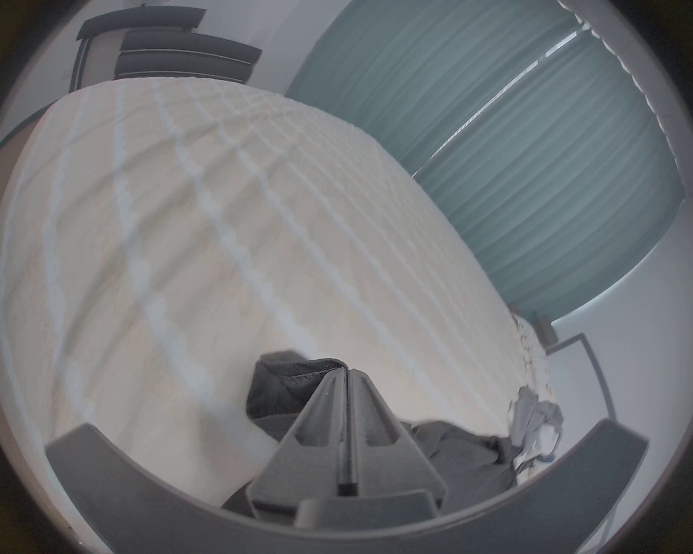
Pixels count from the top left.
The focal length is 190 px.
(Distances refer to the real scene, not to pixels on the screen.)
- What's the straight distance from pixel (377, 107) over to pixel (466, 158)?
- 0.798 metres.
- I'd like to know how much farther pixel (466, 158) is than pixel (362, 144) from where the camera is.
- 0.363 metres.
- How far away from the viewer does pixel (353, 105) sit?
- 1.233 metres.
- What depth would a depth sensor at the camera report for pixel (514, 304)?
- 1.245 metres.
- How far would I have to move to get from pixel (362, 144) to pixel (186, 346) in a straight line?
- 0.848 metres.
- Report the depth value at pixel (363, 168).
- 0.469 metres.
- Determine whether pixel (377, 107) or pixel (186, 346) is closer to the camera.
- Pixel (186, 346).
